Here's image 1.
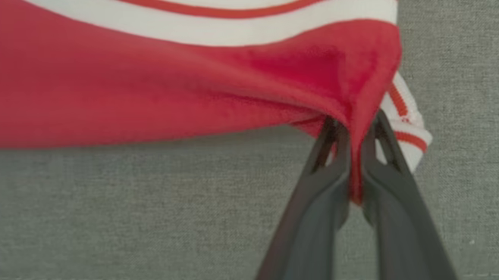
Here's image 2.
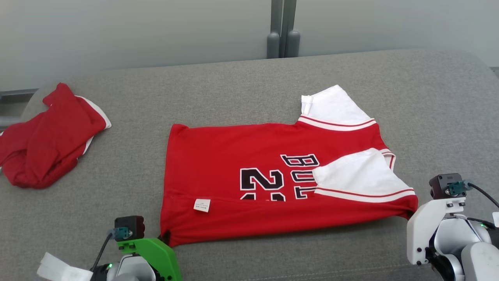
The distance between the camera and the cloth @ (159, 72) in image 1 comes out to 15.0 centimetres.
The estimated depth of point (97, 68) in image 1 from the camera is 15.7 centimetres.
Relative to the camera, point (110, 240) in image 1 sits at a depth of 18.8 centimetres.
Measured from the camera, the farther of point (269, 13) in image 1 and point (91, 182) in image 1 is point (91, 182) in image 1.
